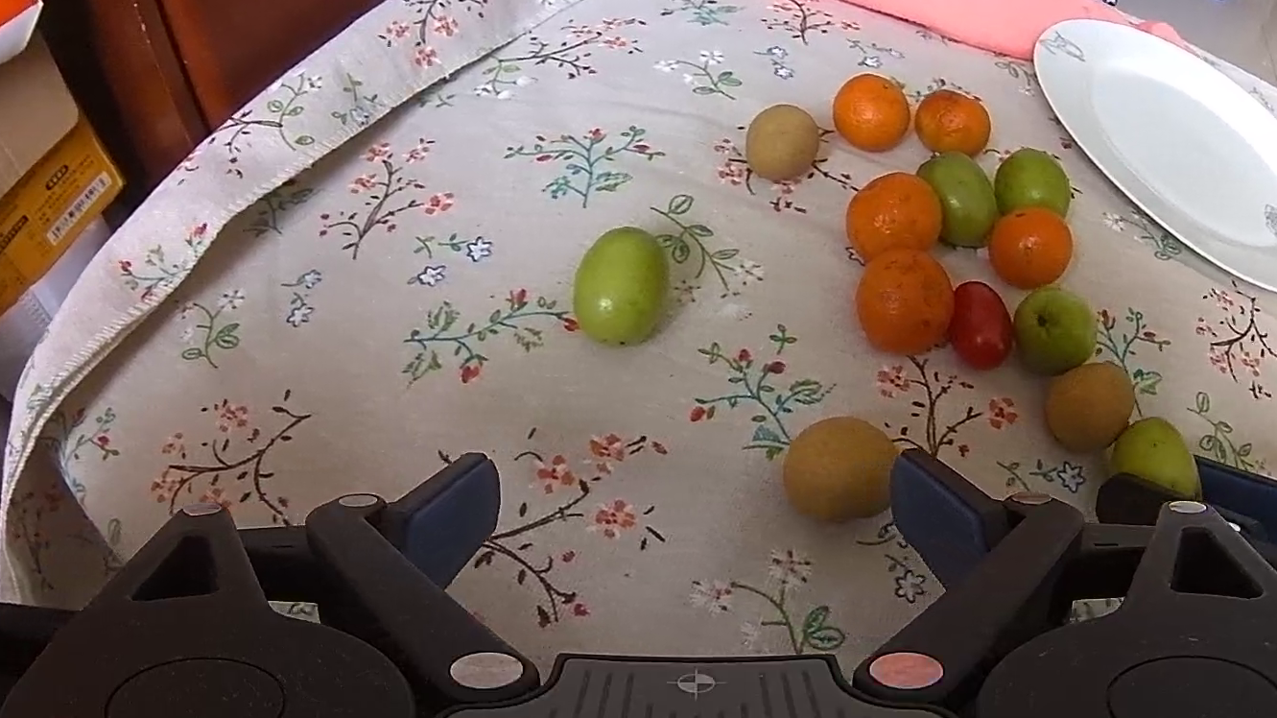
Suppose the lone green fruit @ 620,285 and the brown kiwi swapped positions. From the camera's view, which side of the lone green fruit @ 620,285 would the brown kiwi sit on, right or left?
left

Tapping the brown kiwi on its right edge sends it which way, toward the centre or away from the centre of the image?
toward the centre

Starting a slow downward pan at the top of the picture, which would a viewer see before the other: the lone green fruit @ 620,285 or the brown kiwi?
the lone green fruit

